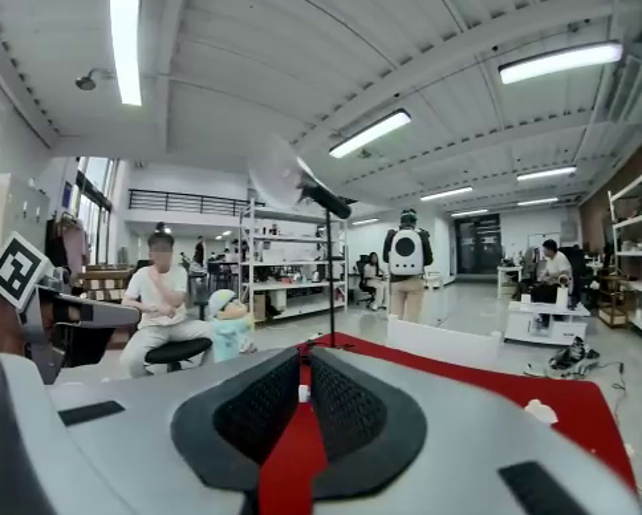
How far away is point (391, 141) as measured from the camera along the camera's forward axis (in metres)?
2.84

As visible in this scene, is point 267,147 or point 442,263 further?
point 442,263

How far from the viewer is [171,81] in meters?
1.29

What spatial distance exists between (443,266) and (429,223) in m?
1.21

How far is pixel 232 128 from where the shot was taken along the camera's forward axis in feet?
7.61

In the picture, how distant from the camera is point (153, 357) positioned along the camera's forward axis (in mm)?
976

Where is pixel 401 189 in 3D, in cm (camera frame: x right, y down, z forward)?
(215.4, -180.0, 499.6)

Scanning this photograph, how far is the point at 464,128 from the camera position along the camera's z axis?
2.26 m

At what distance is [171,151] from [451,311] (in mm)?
5552

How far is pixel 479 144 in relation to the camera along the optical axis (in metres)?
2.45

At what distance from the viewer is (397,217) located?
5062 mm

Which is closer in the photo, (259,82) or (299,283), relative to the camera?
(259,82)

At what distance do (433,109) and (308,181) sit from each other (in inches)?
108.73

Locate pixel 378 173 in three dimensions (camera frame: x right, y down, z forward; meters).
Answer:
(1.237, -1.770, 3.969)

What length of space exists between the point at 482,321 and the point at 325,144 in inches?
149.91

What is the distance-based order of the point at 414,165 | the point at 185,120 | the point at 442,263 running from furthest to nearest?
the point at 442,263 > the point at 414,165 > the point at 185,120

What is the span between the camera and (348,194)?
15.718 feet

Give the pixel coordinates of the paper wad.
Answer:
(536, 413)
